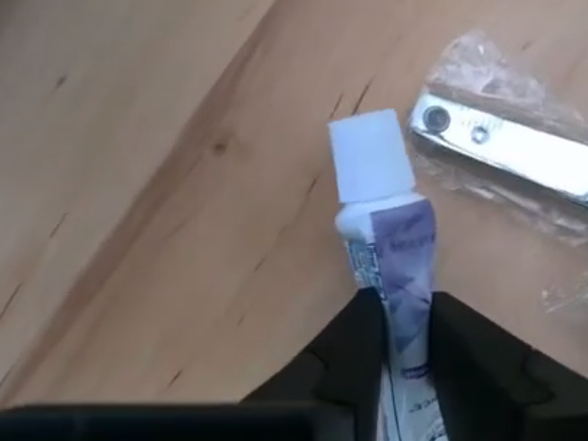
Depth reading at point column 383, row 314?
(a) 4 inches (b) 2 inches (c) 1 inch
(a) 4 inches
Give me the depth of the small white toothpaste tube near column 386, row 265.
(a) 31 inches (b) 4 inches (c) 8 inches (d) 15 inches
(b) 4 inches
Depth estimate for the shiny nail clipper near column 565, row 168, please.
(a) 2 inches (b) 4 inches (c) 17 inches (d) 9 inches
(b) 4 inches
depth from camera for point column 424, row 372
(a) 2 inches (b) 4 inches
(b) 4 inches
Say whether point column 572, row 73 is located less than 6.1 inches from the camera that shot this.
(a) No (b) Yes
(b) Yes
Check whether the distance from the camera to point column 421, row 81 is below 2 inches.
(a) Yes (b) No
(b) No
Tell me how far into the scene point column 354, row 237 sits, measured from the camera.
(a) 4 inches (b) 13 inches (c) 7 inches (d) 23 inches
(a) 4 inches
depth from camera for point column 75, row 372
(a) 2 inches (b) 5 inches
(b) 5 inches
